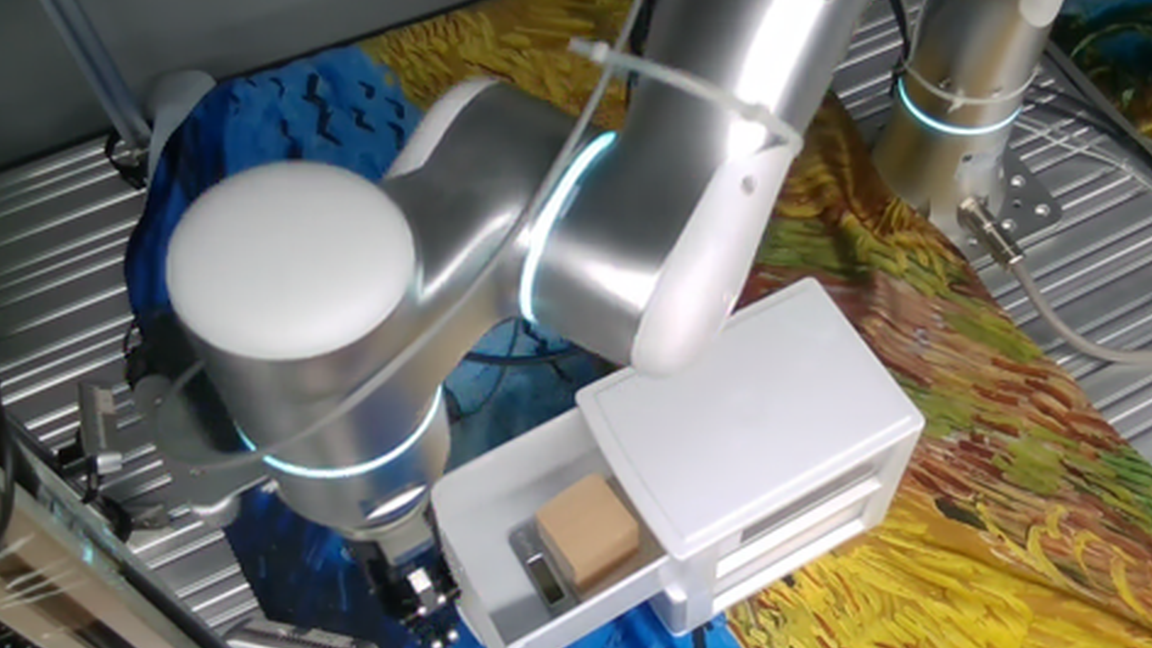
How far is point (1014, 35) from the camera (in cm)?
98.7
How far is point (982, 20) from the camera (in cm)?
98.3
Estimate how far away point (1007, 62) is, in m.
1.016
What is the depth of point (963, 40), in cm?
100.7
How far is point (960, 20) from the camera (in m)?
0.996
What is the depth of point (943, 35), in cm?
101.9
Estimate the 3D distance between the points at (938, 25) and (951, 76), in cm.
4.9
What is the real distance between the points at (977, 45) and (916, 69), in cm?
8.1
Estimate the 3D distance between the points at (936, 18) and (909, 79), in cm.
8.3
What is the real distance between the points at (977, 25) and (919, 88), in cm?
10.5
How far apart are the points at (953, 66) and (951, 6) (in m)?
0.057
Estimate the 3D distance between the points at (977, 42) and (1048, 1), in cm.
7.0
